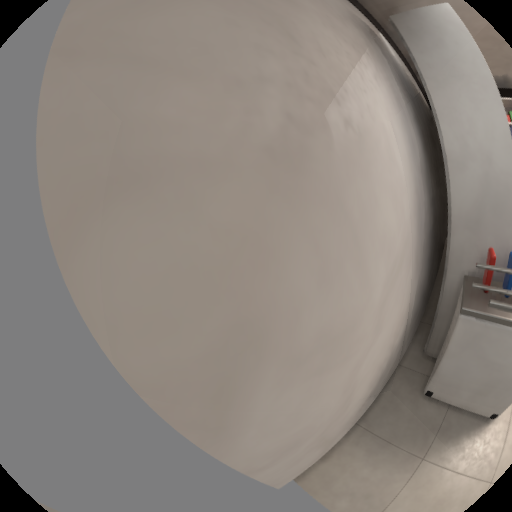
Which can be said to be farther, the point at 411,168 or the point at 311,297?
the point at 411,168

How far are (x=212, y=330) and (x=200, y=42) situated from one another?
0.378m

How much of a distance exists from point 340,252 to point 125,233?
1.082ft

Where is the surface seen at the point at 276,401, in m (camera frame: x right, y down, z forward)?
(0.040, 0.281, 0.311)

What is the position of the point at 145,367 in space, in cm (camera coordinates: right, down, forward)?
(-12.6, 12.7, 17.7)

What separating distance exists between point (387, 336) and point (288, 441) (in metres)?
0.560

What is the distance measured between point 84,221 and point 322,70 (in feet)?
1.566

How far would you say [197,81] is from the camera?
0.161 m

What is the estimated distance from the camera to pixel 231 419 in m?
0.257

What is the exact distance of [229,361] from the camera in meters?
0.239

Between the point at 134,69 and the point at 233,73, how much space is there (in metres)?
0.126

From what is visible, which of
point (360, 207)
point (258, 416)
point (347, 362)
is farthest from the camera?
point (347, 362)

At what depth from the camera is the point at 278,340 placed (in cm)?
28.2

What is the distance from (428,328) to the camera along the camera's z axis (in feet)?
4.162

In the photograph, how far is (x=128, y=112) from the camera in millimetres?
132

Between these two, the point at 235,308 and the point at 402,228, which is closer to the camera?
the point at 235,308

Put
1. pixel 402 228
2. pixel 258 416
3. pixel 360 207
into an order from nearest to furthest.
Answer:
pixel 258 416, pixel 360 207, pixel 402 228

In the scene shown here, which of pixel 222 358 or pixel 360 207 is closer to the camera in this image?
pixel 222 358

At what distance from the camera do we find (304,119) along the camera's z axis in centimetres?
25.4

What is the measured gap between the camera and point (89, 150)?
120 millimetres

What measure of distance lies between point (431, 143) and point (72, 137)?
8.295ft

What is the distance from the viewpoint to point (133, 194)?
0.155 m

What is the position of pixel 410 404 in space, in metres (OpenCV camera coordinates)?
(1.021, 0.981, 0.760)
